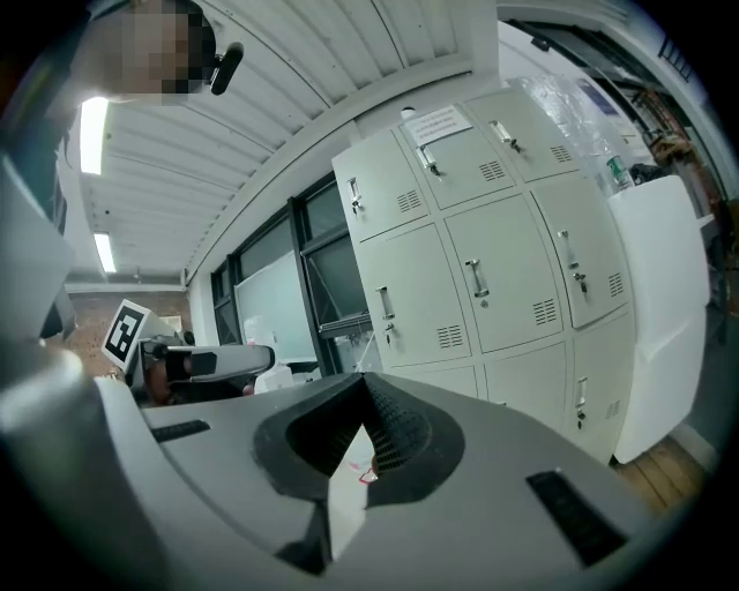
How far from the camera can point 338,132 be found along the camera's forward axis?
121.7cm

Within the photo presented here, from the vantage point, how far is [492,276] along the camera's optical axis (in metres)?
0.432

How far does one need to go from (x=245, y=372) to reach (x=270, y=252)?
246.1 cm

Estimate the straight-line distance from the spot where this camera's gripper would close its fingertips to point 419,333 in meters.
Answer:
0.458

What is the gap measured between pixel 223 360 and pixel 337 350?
1.746 m

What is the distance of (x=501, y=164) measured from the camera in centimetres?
39.9

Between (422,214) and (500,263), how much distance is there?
28.1 cm

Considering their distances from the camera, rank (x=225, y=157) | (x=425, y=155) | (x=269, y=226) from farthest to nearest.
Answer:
(x=269, y=226) > (x=225, y=157) > (x=425, y=155)

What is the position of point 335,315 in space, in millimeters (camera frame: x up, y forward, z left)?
(-273, 1779, 331)

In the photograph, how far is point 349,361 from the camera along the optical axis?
5.730 ft

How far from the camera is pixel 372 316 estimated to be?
0.594m

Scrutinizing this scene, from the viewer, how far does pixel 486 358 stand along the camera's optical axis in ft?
1.424

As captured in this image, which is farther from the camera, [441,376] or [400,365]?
[400,365]

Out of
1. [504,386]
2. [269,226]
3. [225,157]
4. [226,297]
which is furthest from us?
[226,297]

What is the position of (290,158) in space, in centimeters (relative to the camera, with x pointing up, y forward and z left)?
(129.7, 140.4, 76.1)

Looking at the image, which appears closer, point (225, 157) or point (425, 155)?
point (425, 155)

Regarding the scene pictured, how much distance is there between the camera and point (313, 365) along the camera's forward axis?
90.06 inches

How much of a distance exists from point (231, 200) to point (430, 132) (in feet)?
8.197

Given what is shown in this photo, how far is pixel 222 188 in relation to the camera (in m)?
1.562

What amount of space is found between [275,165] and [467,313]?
2.116 meters

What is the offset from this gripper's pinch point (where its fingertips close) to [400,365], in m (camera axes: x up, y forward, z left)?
(-0.201, 0.442, -0.117)

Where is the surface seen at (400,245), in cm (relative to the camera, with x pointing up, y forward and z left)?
(14.4, 55.1, -10.7)

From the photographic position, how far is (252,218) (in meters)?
1.986

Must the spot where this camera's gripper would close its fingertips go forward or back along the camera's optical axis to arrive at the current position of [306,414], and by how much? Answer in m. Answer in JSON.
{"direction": "back", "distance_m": 0.045}

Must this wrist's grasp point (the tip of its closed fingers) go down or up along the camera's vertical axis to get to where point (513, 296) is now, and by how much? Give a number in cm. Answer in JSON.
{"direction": "up", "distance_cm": 3.4}

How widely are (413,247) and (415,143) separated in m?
0.406

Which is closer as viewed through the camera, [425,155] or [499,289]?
[499,289]
